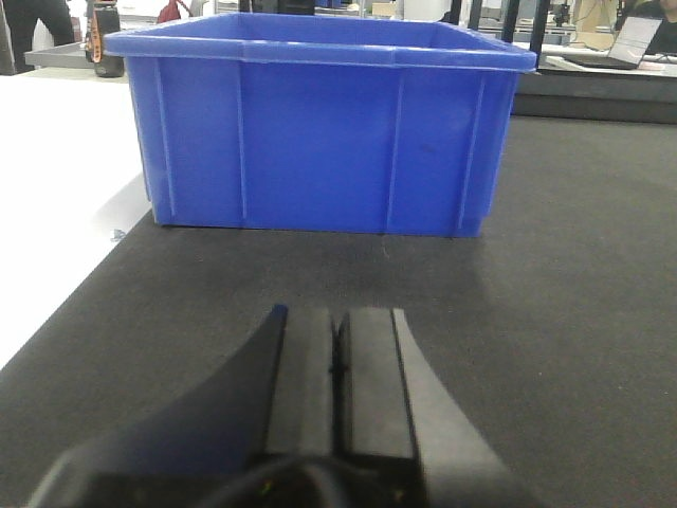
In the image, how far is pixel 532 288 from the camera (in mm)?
420

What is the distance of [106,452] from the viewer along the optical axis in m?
0.068

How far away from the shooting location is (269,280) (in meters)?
0.410

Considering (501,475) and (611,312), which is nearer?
(501,475)

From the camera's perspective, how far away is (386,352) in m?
0.102

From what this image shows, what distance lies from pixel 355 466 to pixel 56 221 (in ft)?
1.656

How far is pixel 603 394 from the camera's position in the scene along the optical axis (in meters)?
0.310

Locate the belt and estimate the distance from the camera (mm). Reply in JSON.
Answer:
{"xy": [571, 316], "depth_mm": 385}

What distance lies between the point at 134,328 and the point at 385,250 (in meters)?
0.219

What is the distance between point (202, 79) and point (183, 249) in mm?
143

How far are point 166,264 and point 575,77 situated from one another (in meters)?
0.879

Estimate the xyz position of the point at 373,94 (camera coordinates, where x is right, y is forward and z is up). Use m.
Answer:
(0.039, 0.429, 0.112)

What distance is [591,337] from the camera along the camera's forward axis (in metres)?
0.363

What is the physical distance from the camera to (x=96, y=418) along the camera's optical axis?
27.7 centimetres

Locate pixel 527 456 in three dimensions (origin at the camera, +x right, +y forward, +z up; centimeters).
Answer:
(10.1, 26.6, -11.4)

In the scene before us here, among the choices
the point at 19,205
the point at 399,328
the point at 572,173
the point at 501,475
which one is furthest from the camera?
the point at 572,173

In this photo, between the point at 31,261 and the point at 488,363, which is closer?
the point at 488,363

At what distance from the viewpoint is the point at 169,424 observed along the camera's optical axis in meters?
0.075
